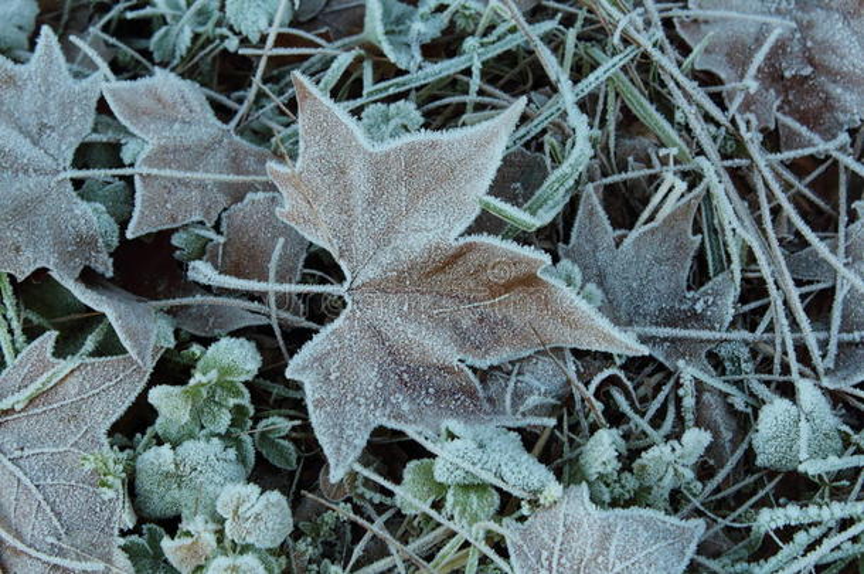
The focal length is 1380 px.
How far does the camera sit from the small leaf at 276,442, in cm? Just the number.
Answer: 49.1
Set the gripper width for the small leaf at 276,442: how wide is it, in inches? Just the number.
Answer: 0.6
